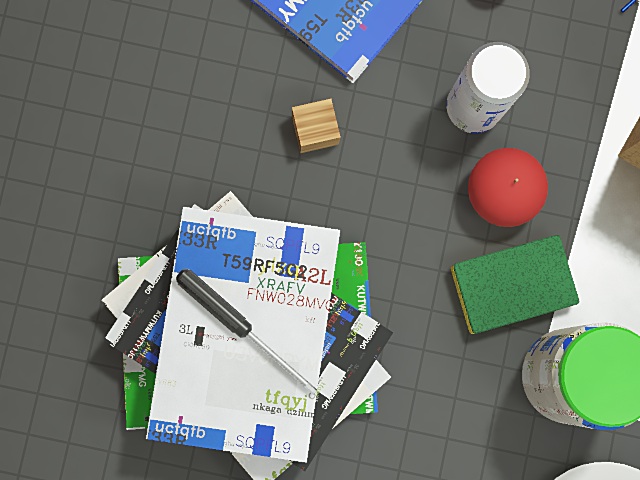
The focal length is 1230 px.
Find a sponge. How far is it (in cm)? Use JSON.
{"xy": [514, 284], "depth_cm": 111.3}
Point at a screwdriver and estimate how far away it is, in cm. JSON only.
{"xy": [231, 318], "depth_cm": 103.0}
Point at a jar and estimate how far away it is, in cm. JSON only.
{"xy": [585, 376], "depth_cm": 97.8}
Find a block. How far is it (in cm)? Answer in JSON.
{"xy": [315, 125], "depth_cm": 111.1}
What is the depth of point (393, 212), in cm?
114.1
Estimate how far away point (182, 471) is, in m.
1.110
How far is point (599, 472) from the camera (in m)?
1.107
